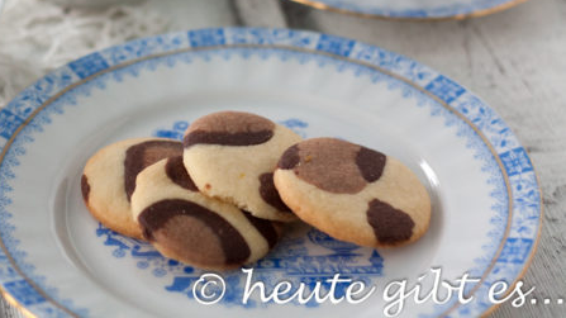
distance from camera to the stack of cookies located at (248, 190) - 406 mm
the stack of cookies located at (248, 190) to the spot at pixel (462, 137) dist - 81 mm
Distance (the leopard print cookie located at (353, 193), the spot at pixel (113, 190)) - 75 mm
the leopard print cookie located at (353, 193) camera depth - 407 mm
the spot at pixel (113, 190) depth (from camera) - 420 mm
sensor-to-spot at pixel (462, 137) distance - 438 mm
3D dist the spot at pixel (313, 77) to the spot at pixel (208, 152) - 72 mm
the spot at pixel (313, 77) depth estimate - 469 mm
